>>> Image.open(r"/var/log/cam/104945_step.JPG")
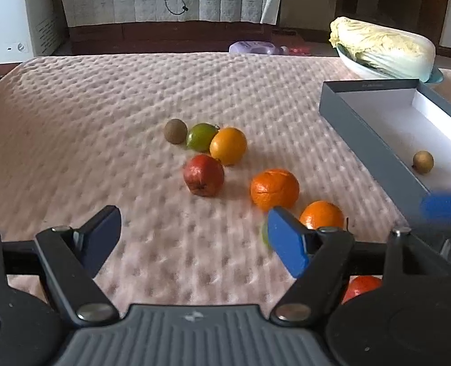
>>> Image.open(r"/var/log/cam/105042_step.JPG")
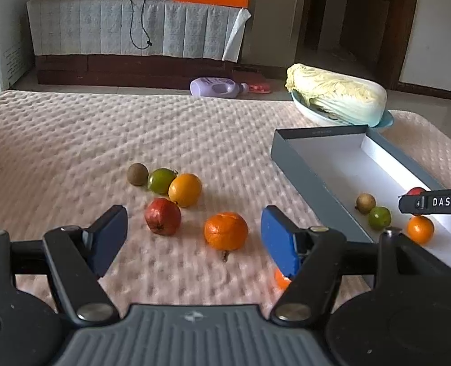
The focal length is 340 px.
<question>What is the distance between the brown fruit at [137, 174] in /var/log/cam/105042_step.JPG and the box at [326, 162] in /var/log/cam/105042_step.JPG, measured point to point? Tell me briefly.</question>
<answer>Around 10 inches.</answer>
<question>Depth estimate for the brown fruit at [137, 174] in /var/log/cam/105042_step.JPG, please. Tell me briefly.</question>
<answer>Depth: 14 inches.</answer>
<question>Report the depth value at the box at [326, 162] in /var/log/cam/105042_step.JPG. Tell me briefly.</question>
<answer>18 inches from the camera.</answer>
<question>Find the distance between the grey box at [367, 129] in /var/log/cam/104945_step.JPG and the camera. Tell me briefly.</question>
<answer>It's roughly 12 inches from the lens.</answer>
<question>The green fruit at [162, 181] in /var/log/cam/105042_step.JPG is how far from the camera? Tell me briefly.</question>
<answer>14 inches or so.</answer>
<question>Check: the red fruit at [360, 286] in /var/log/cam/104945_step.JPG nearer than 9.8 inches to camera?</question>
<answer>yes</answer>
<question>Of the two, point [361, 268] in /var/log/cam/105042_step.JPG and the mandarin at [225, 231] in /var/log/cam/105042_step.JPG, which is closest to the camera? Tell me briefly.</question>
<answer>Point [361, 268] in /var/log/cam/105042_step.JPG is in front.</answer>
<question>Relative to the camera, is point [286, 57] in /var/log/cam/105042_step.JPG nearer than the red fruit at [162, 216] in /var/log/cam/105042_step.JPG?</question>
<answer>no</answer>
